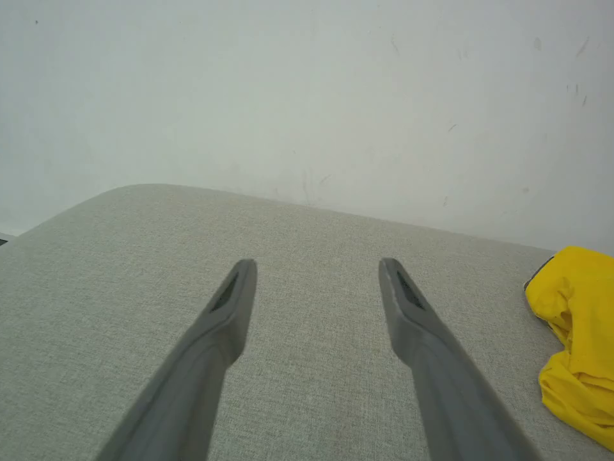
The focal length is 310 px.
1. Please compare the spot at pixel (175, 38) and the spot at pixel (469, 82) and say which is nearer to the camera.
the spot at pixel (469, 82)
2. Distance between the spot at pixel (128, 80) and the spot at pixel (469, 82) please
23.4 in
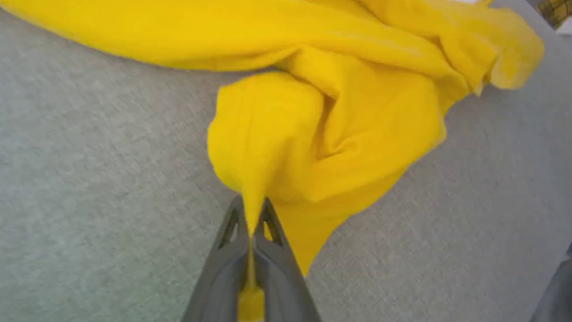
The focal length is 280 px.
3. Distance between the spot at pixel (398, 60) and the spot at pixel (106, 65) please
5.6 in
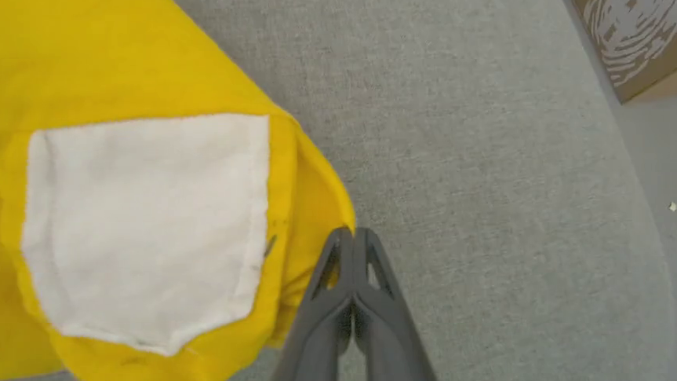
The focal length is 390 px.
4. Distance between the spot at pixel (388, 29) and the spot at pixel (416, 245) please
3.9 in
